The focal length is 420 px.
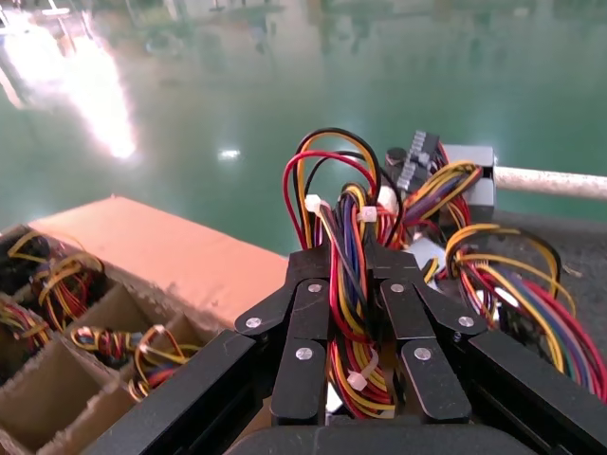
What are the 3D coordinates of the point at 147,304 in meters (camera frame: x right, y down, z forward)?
(-0.165, 0.082, 0.444)

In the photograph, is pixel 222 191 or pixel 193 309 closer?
pixel 193 309

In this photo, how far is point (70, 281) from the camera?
1.456 feet

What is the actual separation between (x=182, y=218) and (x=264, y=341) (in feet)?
1.658

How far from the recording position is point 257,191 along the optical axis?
2.010ft

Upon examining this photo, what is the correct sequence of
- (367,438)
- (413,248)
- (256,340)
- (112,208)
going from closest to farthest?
1. (367,438)
2. (256,340)
3. (413,248)
4. (112,208)

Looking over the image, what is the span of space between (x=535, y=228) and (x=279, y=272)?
0.310 m

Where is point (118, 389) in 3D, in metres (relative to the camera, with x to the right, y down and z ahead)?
(-0.157, 0.137, 0.353)

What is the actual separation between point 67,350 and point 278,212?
288 mm

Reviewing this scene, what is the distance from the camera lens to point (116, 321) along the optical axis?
0.447 metres

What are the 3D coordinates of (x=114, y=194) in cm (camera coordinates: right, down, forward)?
(-28.5, -4.9, 63.3)

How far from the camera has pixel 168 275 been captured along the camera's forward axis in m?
0.440

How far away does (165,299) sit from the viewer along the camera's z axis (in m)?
0.418

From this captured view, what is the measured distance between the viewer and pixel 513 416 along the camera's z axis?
3.30 inches

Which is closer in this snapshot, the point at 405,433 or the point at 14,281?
the point at 405,433

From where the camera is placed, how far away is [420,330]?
3.79 inches

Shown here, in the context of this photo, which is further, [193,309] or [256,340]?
[193,309]

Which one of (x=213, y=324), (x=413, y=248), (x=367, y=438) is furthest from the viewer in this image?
(x=213, y=324)

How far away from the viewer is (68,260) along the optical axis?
0.433m

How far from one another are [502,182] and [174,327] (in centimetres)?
39.3

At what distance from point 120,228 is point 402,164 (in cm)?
36.5

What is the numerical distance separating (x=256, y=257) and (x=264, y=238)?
47mm

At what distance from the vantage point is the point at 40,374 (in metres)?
0.393
